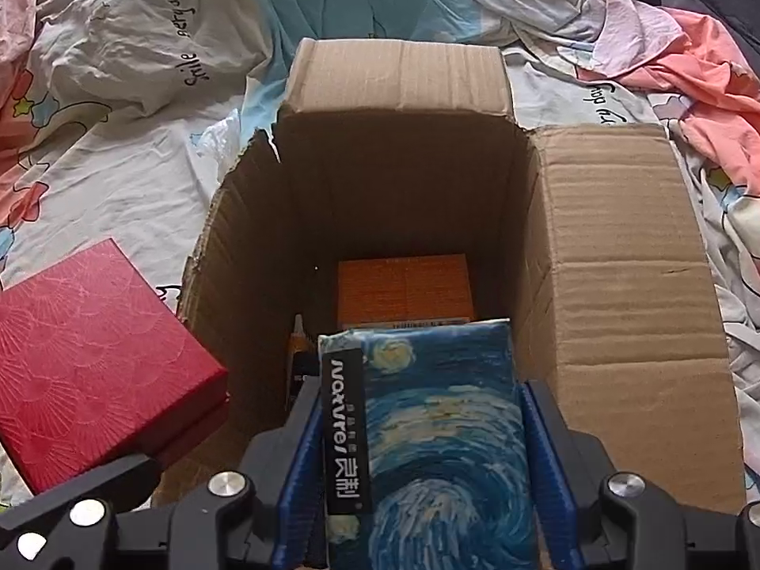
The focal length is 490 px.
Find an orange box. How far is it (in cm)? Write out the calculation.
Position in the image: (405, 286)
Edges: (337, 295), (470, 287)
Span in the image = √((470 - 337)² + (295 - 287)²) = 133 px
Actual span ≈ 9.9 cm
Depth = focal length × actual span / span in the image = 490 × 9.9 / 133 = 36.5 cm
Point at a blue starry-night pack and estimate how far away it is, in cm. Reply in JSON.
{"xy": [437, 464], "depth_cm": 9.5}
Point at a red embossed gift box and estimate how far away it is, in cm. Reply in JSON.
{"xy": [85, 353], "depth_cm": 10.8}
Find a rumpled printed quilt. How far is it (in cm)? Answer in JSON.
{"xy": [108, 44], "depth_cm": 49.2}
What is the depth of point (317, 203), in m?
0.339
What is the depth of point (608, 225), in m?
0.224
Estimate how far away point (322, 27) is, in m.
0.561
